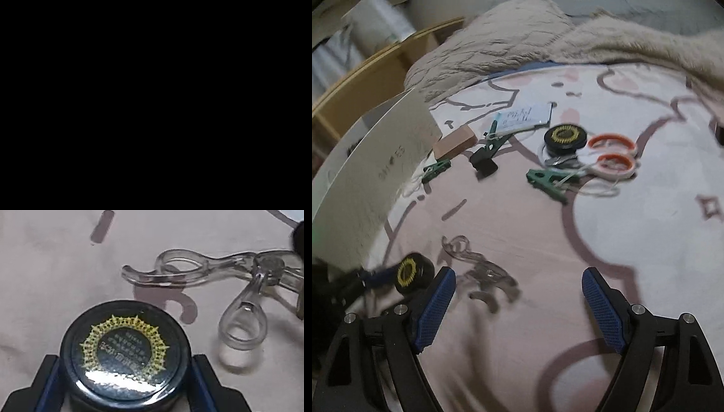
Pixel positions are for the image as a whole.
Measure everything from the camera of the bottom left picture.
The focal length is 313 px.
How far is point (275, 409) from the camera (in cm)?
11.3
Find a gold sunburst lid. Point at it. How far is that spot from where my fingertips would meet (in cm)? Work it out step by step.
Where the fingertips would meet: pixel (121, 365), depth ≈ 13.1 cm
Gold sunburst lid: pixel (125, 351), depth ≈ 10.9 cm
Forward = object depth − fingertip depth = 10.9 − 13.1 = -2.2 cm
Right of the fingertips ≈ 0.1 cm
Down from the fingertips ≈ -1.1 cm
Total distance = √(forward² + right² + down²) = √((-2.2)² + 0.1² + (-1.1)²) = 2.5 cm
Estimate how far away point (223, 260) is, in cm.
16.8
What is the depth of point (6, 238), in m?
0.17
